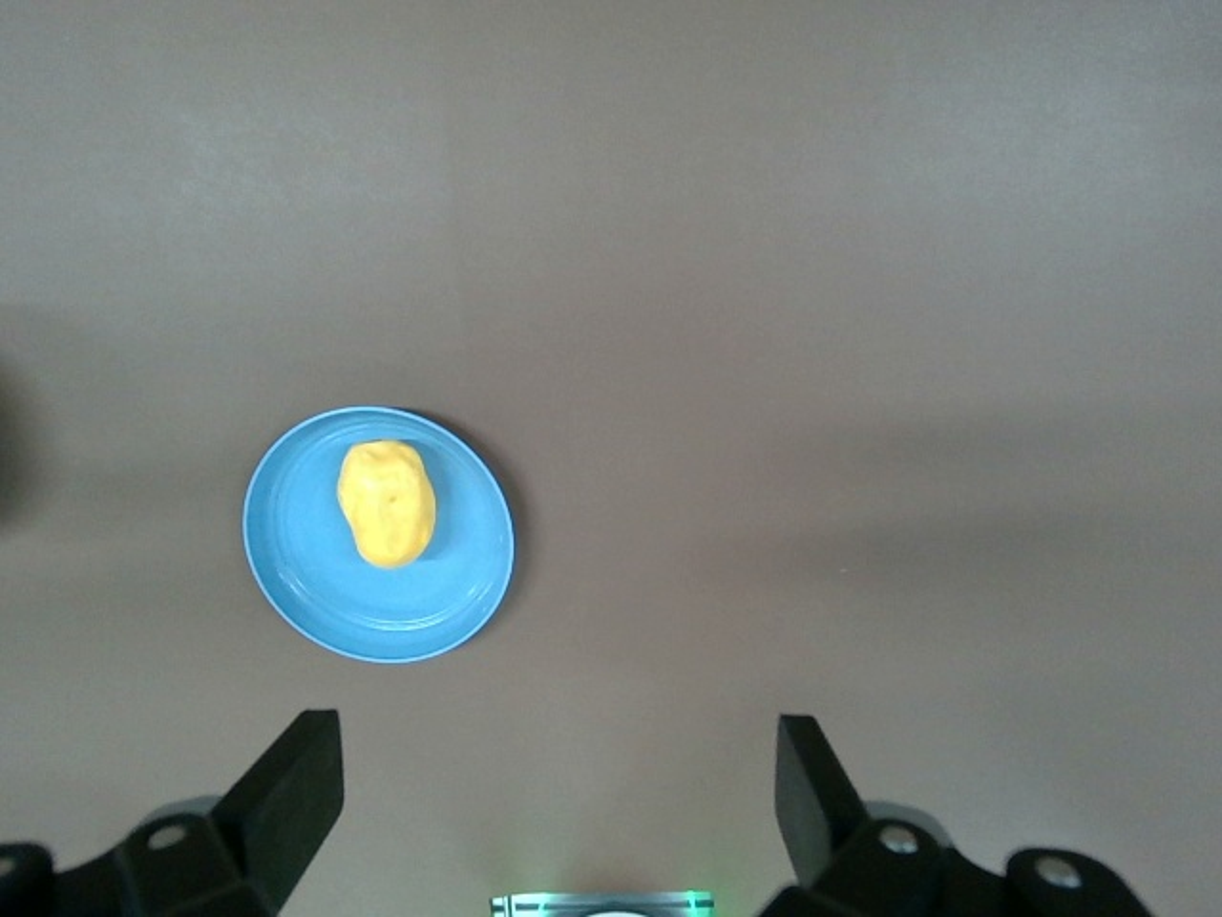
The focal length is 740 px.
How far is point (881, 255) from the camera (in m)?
0.503
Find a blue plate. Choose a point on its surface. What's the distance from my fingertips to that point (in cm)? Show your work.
Where the fingertips would meet: pixel (567, 730), depth ≈ 16.4 cm
Blue plate: pixel (409, 612), depth ≈ 57.0 cm
Ahead = object depth − fingertip depth = 57.0 − 16.4 = 40.6 cm
Right of the fingertips ≈ -14.8 cm
Down from the fingertips ≈ 5.7 cm
Distance = √(ahead² + right² + down²) = √(40.6² + (-14.8)² + 5.7²) = 43.6 cm
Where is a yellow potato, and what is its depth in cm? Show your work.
Position in the image: (388, 501)
Opposite edges: (365, 443), (411, 560)
Size in the image = √((411 − 365)² + (560 − 443)²) = 126 px
Real size ≈ 8.7 cm
Depth = focal length × real size / size in the image = 740 × 8.7 / 126 = 51.1 cm
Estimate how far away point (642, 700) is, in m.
0.590
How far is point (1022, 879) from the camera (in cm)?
9.6
